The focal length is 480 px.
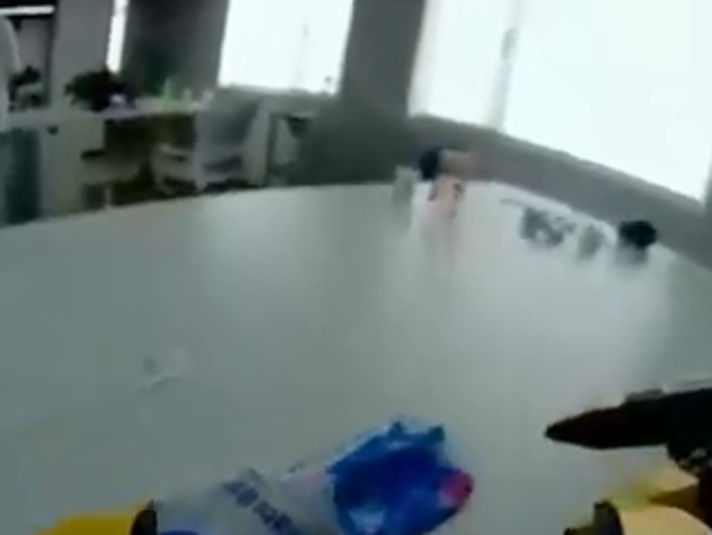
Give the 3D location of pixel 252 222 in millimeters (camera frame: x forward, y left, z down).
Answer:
(935, 205, -91)

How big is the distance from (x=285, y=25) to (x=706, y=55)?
2.92 metres

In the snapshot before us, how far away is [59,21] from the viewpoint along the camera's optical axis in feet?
13.05

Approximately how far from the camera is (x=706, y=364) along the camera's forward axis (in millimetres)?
656

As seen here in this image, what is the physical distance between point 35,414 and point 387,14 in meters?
2.98

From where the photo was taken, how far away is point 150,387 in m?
0.43

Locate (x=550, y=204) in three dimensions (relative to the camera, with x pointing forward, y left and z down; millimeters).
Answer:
(1651, -707, -240)

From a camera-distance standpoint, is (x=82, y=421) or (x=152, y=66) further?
(x=152, y=66)

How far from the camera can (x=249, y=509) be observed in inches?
11.89

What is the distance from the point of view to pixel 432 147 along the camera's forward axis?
266.8 cm

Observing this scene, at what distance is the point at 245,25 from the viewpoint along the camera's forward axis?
3751 mm

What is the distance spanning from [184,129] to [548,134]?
2.27 m

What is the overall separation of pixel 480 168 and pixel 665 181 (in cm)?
99.1

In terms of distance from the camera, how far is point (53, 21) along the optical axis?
3.96 metres

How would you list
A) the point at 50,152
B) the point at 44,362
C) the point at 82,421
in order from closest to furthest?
the point at 82,421 → the point at 44,362 → the point at 50,152

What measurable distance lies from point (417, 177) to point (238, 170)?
6.067ft

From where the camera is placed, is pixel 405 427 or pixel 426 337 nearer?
pixel 405 427

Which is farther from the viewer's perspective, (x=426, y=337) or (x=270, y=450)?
(x=426, y=337)

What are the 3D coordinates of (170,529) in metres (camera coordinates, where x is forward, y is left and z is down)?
(0.274, 0.127, 0.175)

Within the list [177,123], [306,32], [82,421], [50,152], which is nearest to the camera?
[82,421]

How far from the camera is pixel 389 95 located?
282.7cm

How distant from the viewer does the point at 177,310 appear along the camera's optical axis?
57.9 cm

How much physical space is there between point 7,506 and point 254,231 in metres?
0.68
